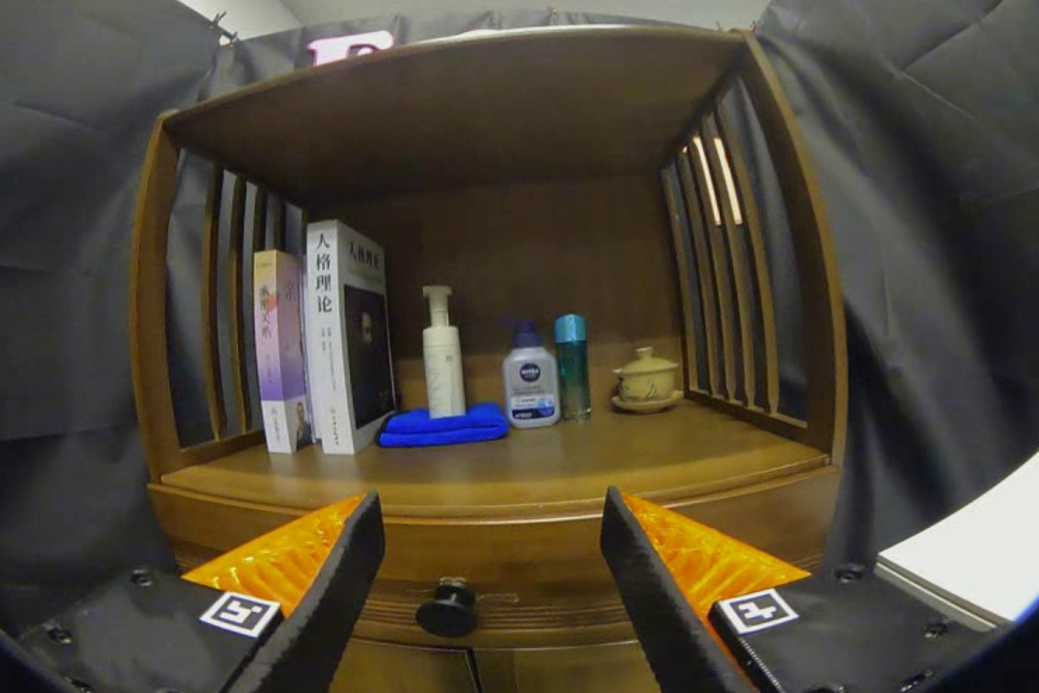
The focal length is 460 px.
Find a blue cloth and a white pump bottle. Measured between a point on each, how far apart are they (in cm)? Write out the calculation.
Blue cloth: at (410, 430), depth ~ 45.2 cm
White pump bottle: at (441, 353), depth ~ 51.7 cm
Gap across the image ~ 9.0 cm
Depth gap = 51.7 - 45.2 = 6.5 cm
Total distance = sqrt(gap across the image**2 + depth gap**2) = sqrt(9.0**2 + 6.5**2) = 11.1 cm
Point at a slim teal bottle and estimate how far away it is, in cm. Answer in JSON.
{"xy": [573, 329], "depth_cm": 51.2}
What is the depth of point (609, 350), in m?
0.604
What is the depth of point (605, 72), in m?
0.346
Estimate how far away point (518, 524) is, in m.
0.256
